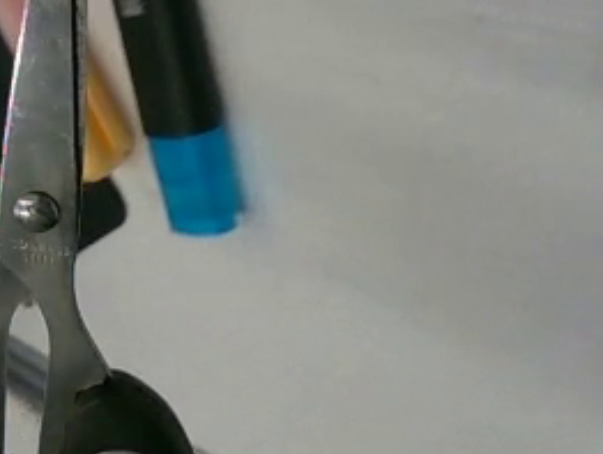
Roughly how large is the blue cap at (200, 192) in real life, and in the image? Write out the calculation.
True span ≈ 3.0 cm
Edge pixels: (189, 136), (208, 233)
Span in pixels = √((208 − 189)² + (233 − 136)²) = 99 px
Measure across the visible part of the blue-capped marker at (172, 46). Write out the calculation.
True span ≈ 2.3 cm
Edge pixels: (128, 57), (206, 38)
Span in pixels = √((206 − 128)² + (57 − 38)²) = 80 px
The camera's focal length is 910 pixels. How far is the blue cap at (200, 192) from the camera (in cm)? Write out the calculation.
Depth = focal length × true span / span in pixels = 910 × 3.0 / 99 = 27.6 cm
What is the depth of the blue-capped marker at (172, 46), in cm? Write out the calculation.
Depth = focal length × true span / span in pixels = 910 × 2.3 / 80 = 26.2 cm
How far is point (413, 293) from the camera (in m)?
0.253
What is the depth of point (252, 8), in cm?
23.8
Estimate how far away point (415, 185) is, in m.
0.233
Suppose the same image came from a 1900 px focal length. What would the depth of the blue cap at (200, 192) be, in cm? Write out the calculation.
Depth = focal length × true span / span in pixels = 1900 × 3.0 / 99 = 57.6 cm
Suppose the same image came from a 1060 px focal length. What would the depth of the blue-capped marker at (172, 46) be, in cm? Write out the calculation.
Depth = focal length × true span / span in pixels = 1060 × 2.3 / 80 = 30.5 cm
